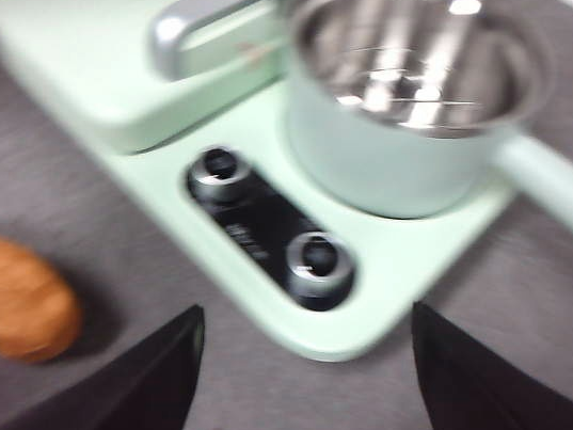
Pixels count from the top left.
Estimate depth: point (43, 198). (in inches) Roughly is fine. 14 inches
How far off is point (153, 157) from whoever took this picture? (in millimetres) 323 millimetres
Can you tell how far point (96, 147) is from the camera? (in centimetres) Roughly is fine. 33 centimetres
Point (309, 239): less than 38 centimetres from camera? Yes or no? yes
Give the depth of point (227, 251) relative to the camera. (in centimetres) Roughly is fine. 29 centimetres
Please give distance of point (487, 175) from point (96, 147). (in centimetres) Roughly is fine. 26 centimetres
